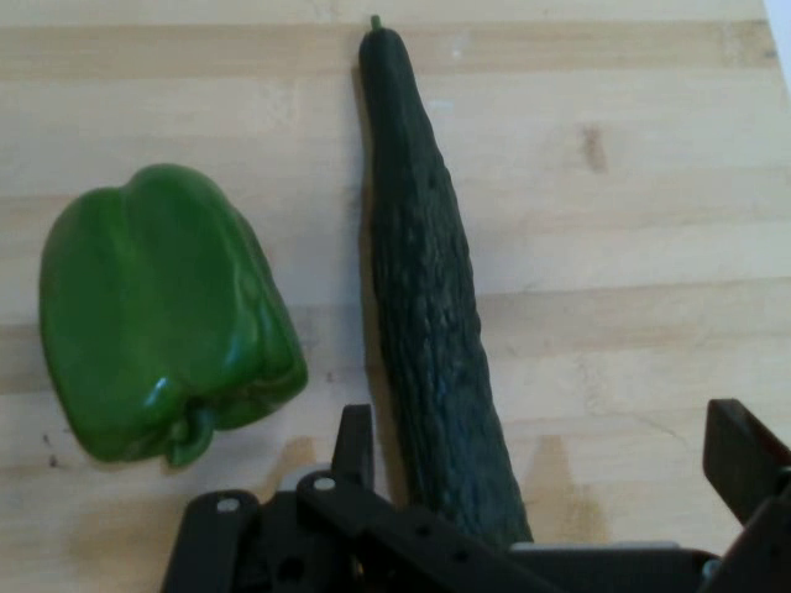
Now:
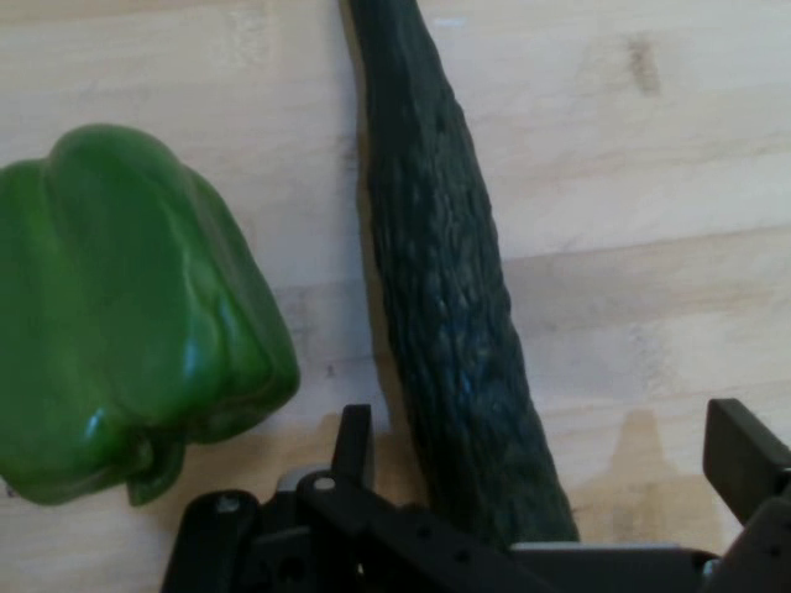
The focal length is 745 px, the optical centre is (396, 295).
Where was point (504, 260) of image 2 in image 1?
[477, 294]
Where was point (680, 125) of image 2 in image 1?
[622, 198]
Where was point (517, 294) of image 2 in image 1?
[486, 322]
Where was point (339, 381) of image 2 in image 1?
[336, 386]
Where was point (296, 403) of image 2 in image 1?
[299, 403]
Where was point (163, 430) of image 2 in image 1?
[207, 402]
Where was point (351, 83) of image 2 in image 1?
[360, 146]
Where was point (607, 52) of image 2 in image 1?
[566, 136]
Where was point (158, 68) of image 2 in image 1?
[203, 123]
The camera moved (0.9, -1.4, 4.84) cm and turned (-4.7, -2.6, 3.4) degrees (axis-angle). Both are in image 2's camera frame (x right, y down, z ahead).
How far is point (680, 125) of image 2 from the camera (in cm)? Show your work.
Match in image 1: (622, 198)
Lens distortion: small
With the camera's turn undone = (622, 198) rotated by (4.7, 2.6, -3.4) degrees = (655, 118)
Parallax in x = 655 - 680 = -25 px
Pixels from centre = 655 - 396 = 259 px
Depth = (focal length * move right - pixels from centre * move ahead) / parallax = (745 * 0.9 - 259 * 4.84) / (-25) = (670.5 - 1253.56) / (-25) = -583.06 / (-25) = 23.3 cm
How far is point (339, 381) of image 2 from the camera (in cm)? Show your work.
Match in image 1: (336, 386)
Lens distortion: small
With the camera's turn undone = (336, 386) rotated by (4.7, 2.6, -3.4) degrees = (374, 327)
Parallax in y = 327 - 381 = -54 px
Pixels from centre = 327 - 295 = 32 px
Depth = (focal length * move down - pixels from centre * move ahead) / parallax = (745 * (-1.4) - 32 * 4.84) / (-54) = (-1043 - 154.88) / (-54) = -1197.88 / (-54) = 22.2 cm
